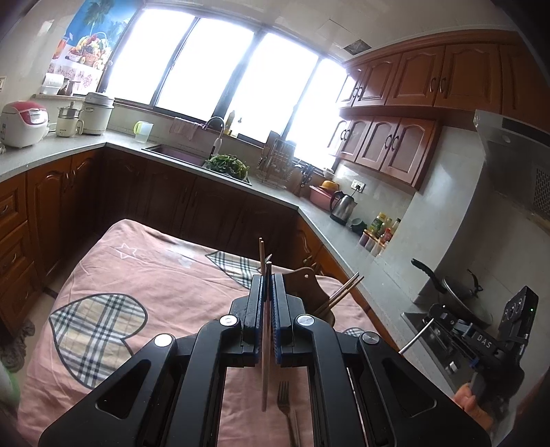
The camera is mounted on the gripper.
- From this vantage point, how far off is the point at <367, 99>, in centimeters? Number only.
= 121.8
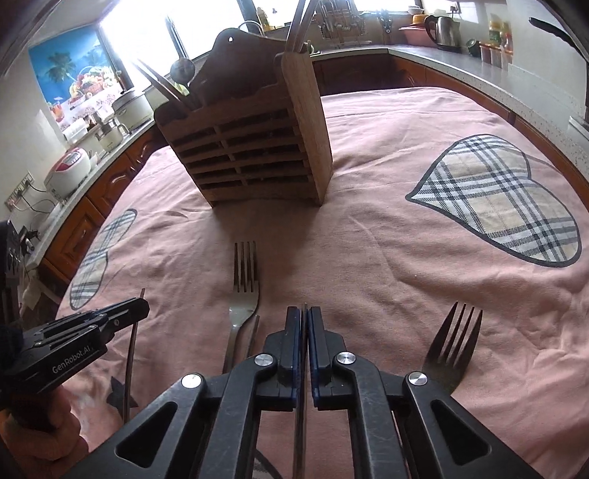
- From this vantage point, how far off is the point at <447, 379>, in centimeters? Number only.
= 9.2
